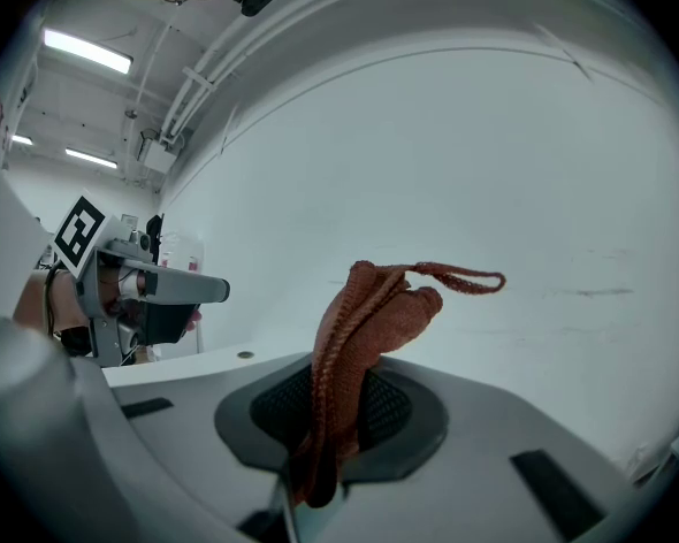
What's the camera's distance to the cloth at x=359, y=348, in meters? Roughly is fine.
0.07 m
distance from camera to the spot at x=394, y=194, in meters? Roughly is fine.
0.49 m
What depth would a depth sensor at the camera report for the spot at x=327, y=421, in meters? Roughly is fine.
0.07 m
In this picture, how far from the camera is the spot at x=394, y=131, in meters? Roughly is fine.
0.50 m
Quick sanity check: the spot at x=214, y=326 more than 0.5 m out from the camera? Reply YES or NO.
YES
